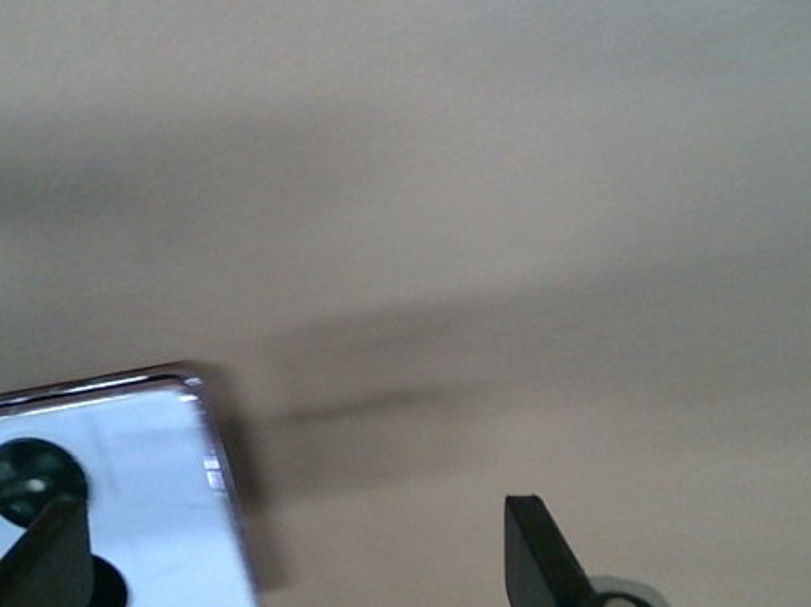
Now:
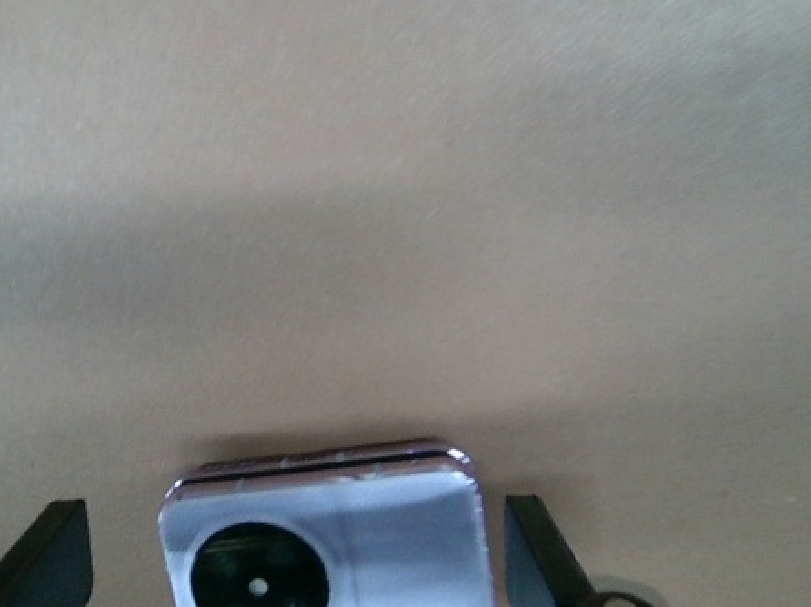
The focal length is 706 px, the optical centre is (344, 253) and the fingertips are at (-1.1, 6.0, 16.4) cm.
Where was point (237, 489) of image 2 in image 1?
[12, 414]
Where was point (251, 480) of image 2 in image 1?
[24, 406]
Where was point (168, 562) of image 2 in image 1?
out of view
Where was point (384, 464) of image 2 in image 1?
[127, 387]
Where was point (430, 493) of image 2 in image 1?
[159, 408]
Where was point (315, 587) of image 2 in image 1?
[80, 486]
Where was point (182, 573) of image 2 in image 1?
out of view
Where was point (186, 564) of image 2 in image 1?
out of view
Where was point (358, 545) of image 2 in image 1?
[110, 452]
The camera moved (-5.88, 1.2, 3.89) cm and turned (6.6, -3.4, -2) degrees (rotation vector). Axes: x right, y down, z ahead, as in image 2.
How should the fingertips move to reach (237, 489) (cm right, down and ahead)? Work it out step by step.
Same point in image 1: (12, 414)
Lens distortion: small
With the camera's turn undone = (12, 414) rotated by (-6.6, 3.4, 2) degrees = (45, 486)
Disparity in x = 45 - 237 = -192 px
Pixels from centre = 45 - 344 = -299 px
Depth = (focal length * move right - pixels from centre * move ahead) / disparity = (706 * (-5.88) - (-299) * 3.89) / (-192) = (-4151.28 - (-1163.11)) / (-192) = -2988.17 / (-192) = 15.6 cm
Right of the camera = (x - centre x) * depth / focal length = (237 - 344) * 15.6 / 706 = -2.4 cm
Down from the camera = (y - centre y) * depth / focal length = (489 - 253) * 15.6 / 706 = 5.2 cm
Offset = (right, down, depth) - fingertips = (-2.4, 5.2, 15.6) - (-1.1, 6.0, 16.4) = (-1.3, -0.8, -0.8) cm
If I closed now, would that point be between the fingertips? yes
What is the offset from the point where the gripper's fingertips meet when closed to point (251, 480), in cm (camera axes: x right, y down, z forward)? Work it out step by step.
Same point in image 1: (24, 406)
Lens distortion: small
With the camera's turn undone = (24, 406) rotated by (-6.6, 3.4, 2) degrees = (58, 478)
Disparity in x = 58 - 251 = -193 px
Pixels from centre = 58 - 344 = -286 px
Depth = (focal length * move right - pixels from centre * move ahead) / disparity = (706 * (-5.88) - (-286) * 3.89) / (-193) = (-4151.28 - (-1112.54)) / (-193) = -3038.74 / (-193) = 15.7 cm
Right of the camera = (x - centre x) * depth / focal length = (251 - 344) * 15.7 / 706 = -2.1 cm
Down from the camera = (y - centre y) * depth / focal length = (480 - 253) * 15.7 / 706 = 5.0 cm
Offset = (right, down, depth) - fingertips = (-2.1, 5.0, 15.7) - (-1.1, 6.0, 16.4) = (-1.0, -1.0, -0.7) cm
If I closed now, would that point be between the fingertips? yes
